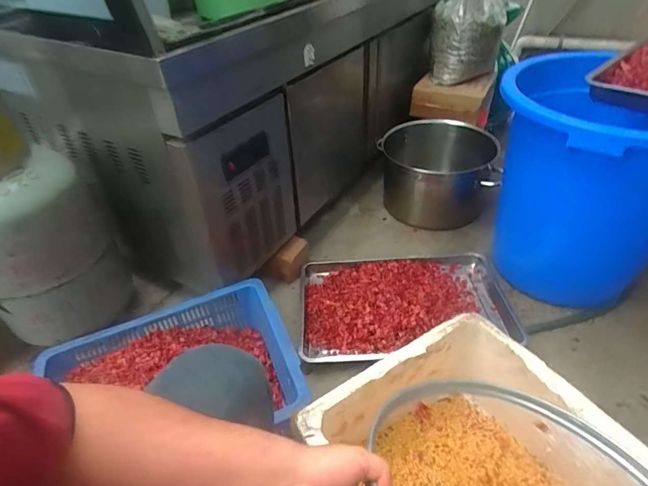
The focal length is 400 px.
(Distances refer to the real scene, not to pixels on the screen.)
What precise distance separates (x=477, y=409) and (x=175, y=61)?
0.95 m

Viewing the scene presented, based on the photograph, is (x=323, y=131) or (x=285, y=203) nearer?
(x=285, y=203)

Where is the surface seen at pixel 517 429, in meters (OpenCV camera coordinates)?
(0.422, 0.406, 0.878)

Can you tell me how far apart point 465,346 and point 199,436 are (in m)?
0.64

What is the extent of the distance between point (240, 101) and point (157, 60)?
0.24 meters

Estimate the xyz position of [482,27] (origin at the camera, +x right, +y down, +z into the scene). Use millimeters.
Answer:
(623, -844, 1580)

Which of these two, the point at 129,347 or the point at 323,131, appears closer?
the point at 129,347

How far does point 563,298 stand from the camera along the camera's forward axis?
1184 mm

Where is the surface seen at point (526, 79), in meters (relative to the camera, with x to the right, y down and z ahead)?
(0.567, -0.458, 1.126)

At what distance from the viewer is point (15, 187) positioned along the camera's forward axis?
0.82 meters

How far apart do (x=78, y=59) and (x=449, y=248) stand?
117.0 cm

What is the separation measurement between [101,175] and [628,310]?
1.55 m

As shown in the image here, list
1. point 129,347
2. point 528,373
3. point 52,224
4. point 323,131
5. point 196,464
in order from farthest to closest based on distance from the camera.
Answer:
1. point 323,131
2. point 129,347
3. point 52,224
4. point 528,373
5. point 196,464

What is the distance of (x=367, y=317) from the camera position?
1118mm

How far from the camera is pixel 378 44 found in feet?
4.68

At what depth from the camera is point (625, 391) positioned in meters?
1.00

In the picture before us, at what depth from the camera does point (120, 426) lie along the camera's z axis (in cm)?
35.4

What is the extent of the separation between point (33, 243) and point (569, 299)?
1.38 m

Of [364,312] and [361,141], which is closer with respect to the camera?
[364,312]

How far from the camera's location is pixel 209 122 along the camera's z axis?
2.819ft

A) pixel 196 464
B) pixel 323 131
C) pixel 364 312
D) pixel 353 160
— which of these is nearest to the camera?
pixel 196 464

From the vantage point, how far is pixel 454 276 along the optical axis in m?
1.29

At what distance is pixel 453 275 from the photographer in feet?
4.24
